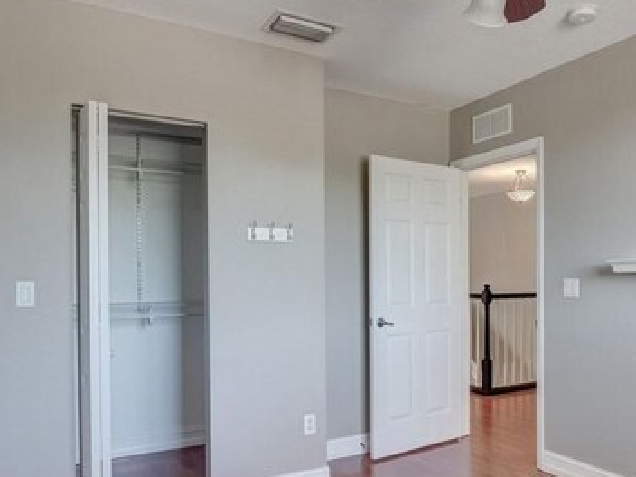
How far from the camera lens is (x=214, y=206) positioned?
320 centimetres

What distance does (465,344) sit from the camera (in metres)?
4.22

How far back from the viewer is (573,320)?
3268 mm

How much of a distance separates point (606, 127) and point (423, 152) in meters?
1.53

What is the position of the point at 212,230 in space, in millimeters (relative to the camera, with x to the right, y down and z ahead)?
(-545, -34, 3181)

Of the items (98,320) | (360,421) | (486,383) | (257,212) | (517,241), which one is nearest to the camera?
(98,320)

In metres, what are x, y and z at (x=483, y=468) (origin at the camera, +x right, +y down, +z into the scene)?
(1.08, 1.51, 3.49)

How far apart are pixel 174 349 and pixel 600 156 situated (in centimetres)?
325

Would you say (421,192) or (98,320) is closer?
(98,320)

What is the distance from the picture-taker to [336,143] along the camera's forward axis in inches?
162

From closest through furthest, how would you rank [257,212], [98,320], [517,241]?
[98,320]
[257,212]
[517,241]

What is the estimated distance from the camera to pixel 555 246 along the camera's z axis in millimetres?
3413

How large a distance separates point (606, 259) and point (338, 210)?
1835 millimetres

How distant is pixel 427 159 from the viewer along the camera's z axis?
4.41 m

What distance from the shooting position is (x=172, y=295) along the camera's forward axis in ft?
14.5

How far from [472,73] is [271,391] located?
92.6 inches

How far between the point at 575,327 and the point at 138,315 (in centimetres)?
301

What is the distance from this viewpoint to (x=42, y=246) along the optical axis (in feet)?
9.37

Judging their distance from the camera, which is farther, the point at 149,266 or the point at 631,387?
the point at 149,266

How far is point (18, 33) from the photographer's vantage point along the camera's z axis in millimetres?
2923

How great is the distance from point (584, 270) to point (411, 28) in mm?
1702

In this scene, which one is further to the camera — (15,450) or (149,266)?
(149,266)

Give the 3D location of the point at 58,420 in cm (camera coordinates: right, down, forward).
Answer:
(-119, 86, 282)
